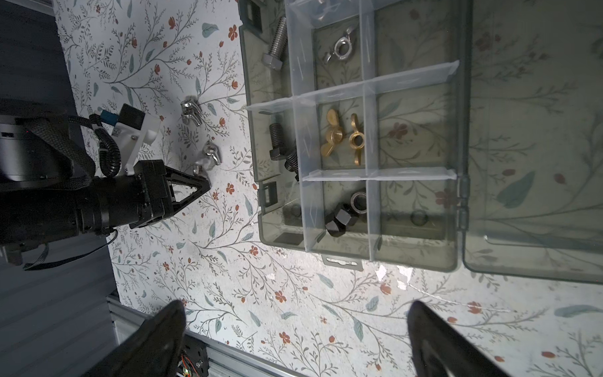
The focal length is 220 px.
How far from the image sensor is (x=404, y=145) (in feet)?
0.74

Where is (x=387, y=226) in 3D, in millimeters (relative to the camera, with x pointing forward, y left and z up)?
(246, -93, -39)

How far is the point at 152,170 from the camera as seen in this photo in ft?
0.87

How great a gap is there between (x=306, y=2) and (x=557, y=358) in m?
0.36

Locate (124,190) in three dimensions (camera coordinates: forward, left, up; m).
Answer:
(0.256, 0.204, -0.003)

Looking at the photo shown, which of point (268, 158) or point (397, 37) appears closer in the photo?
point (397, 37)

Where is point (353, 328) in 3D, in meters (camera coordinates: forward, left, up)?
(0.289, -0.065, -0.166)

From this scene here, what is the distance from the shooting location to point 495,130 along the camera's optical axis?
19.3 cm

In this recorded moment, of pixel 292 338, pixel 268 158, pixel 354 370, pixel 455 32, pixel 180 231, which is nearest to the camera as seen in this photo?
pixel 455 32

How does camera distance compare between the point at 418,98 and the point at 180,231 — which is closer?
the point at 418,98

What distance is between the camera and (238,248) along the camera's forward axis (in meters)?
0.36

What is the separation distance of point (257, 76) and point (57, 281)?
712mm

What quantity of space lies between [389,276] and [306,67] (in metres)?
0.23

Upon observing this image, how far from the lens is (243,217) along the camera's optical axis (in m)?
0.34

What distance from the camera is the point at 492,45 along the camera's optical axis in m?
0.18

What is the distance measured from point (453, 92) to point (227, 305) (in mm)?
425

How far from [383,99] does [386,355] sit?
27.8cm

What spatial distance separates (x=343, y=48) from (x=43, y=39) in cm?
74.3

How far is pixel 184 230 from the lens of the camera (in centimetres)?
41.3

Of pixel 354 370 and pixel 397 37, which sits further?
pixel 354 370

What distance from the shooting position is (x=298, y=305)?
322 mm

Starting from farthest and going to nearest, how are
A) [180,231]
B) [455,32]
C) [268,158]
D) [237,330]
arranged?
[180,231]
[237,330]
[268,158]
[455,32]

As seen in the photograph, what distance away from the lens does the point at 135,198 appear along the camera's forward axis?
26.2cm
